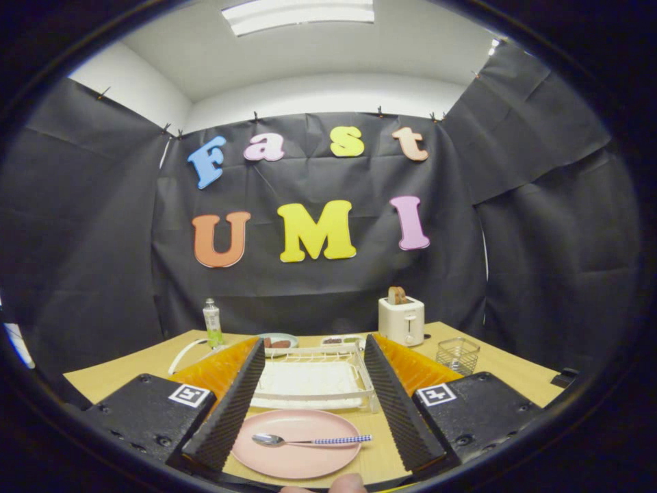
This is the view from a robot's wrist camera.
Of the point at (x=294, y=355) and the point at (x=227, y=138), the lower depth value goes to the point at (x=294, y=355).
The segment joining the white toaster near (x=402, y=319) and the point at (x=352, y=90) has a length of 68.9 in.
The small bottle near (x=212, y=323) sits 25.6 in from the camera.
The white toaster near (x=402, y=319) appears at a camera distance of 24.7 in.
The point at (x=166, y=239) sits 36.5 in from the camera.
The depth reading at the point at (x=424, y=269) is 39.9 in.
